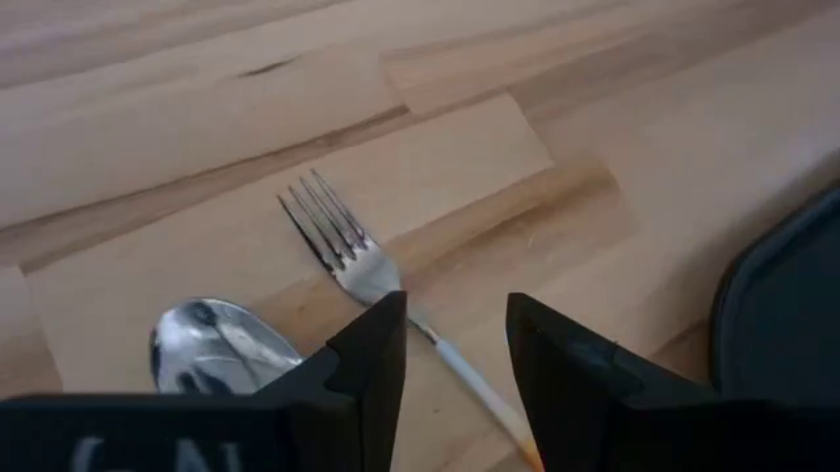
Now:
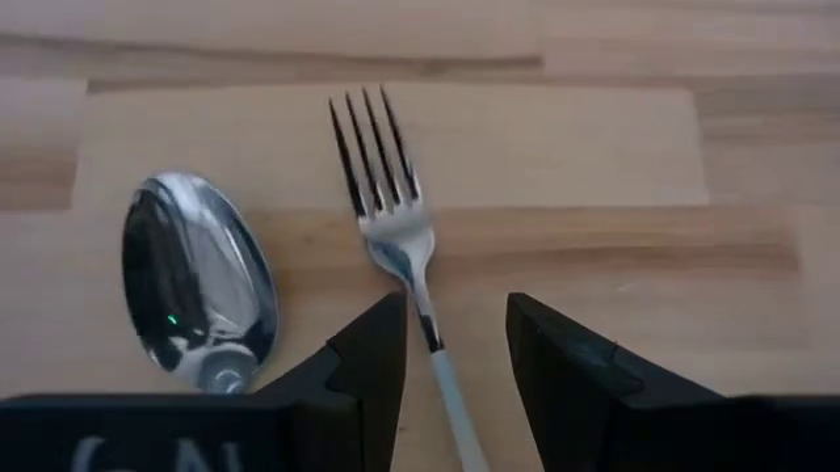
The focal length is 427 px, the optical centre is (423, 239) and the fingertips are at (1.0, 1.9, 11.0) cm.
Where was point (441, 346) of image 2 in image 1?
[438, 338]
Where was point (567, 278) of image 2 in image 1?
[494, 251]
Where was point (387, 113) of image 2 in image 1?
[321, 186]
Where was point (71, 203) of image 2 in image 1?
[61, 377]
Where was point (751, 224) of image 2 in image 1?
[582, 168]
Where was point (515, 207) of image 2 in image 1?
[438, 218]
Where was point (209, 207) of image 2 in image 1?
[226, 320]
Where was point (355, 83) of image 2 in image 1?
[280, 172]
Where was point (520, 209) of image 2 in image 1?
[442, 217]
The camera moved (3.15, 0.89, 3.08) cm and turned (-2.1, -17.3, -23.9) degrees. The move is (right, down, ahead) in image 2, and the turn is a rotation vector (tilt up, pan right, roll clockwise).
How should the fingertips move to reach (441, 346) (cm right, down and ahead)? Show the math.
In image 1: (438, 338)
Lens distortion: small
Corrected for the turn = (438, 338) rotated by (2.1, 17.3, 23.9) degrees = (527, 351)
Parallax in x = 527 − 441 = 86 px
Pixels from centre = 527 − 423 = 104 px
Depth = (focal length × move right − pixels from centre × move ahead) ÷ parallax = (427 × 3.15 − 104 × 3.08) ÷ 86 = (1345.05 − 320.32) ÷ 86 = 1024.73 ÷ 86 = 11.9 cm
Right of the camera = (x − centre x) × depth ÷ focal length = (441 − 423) × 11.9 ÷ 427 = 0.5 cm
Down from the camera = (y − centre y) × depth ÷ focal length = (346 − 239) × 11.9 ÷ 427 = 3.0 cm
From the fingertips = (right, down, depth) − fingertips = (0.5, 3.0, 11.9) − (1.0, 1.9, 11.0) = (-0.5, 1.1, 0.9) cm
Between the fingers? maybe
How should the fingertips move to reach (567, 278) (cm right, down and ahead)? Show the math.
In image 1: (494, 251)
Lens distortion: small
Corrected for the turn = (494, 251) rotated by (2.1, 17.3, 23.9) degrees = (625, 295)
Parallax in x = 625 − 567 = 58 px
Pixels from centre = 625 − 423 = 202 px
Depth = (focal length × move right − pixels from centre × move ahead) ÷ parallax = (427 × 3.15 − 202 × 3.08) ÷ 58 = (1345.05 − 622.16) ÷ 58 = 722.89 ÷ 58 = 12.5 cm
Right of the camera = (x − centre x) × depth ÷ focal length = (567 − 423) × 12.5 ÷ 427 = 4.2 cm
Down from the camera = (y − centre y) × depth ÷ focal length = (278 − 239) × 12.5 ÷ 427 = 1.1 cm
From the fingertips = (right, down, depth) − fingertips = (4.2, 1.1, 12.5) − (1.0, 1.9, 11.0) = (3.2, -0.8, 1.5) cm
Between the fingers? no
